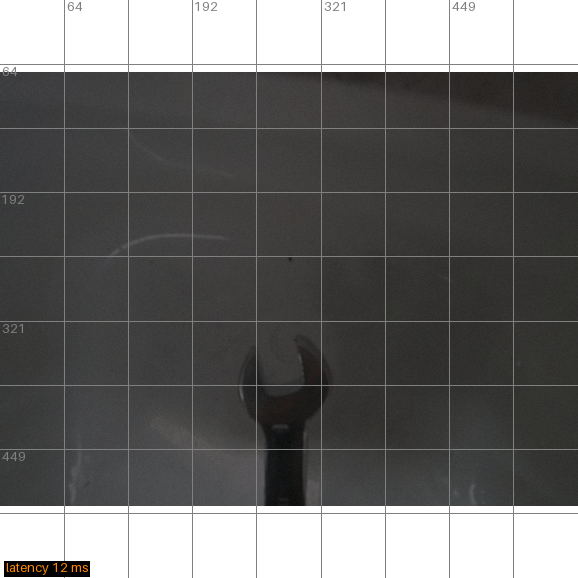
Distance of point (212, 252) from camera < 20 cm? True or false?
True
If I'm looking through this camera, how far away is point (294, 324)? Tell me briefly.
The distance between the lens and point (294, 324) is 11.0 cm.
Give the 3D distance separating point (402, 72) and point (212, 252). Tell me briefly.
Going straight from point (402, 72) to point (212, 252) covers 6.8 cm.
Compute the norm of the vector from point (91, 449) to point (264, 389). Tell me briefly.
Measured in 3D, the distance from point (91, 449) to point (264, 389) is 5.8 cm.
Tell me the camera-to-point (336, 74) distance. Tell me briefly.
Measured from the camera, point (336, 74) is 10.5 cm away.
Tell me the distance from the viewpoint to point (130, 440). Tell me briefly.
From where the picture was taken, point (130, 440) is about 11.7 cm away.
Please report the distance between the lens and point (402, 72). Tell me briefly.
Point (402, 72) lies at roughly 10.5 cm from the camera.
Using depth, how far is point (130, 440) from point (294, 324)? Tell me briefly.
The vector from point (130, 440) to point (294, 324) has a length of 6.3 cm.
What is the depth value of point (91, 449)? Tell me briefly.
Looking through the camera, point (91, 449) is about 11.7 cm away.
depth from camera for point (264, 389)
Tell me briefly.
Point (264, 389) lies at roughly 11.4 cm from the camera.
